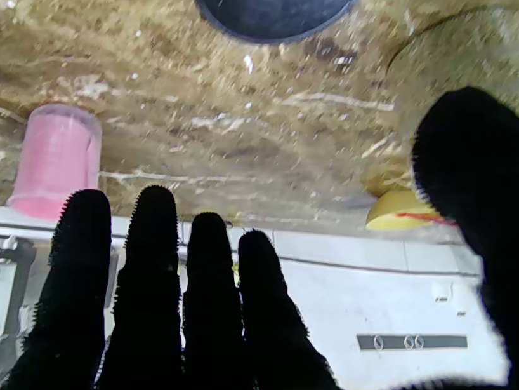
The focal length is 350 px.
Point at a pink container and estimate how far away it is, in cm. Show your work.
Pixel: (58, 168)
Endpoints: (45, 218), (74, 108)
Size in pixels = √((74 - 45)² + (218 - 108)²) = 114 px
Physical size ≈ 8.8 cm
Depth = focal length × physical size / size in pixels = 350 × 8.8 / 114 = 27.0 cm
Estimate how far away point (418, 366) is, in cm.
88.7
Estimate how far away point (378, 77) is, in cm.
24.9
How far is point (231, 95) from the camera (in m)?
0.27
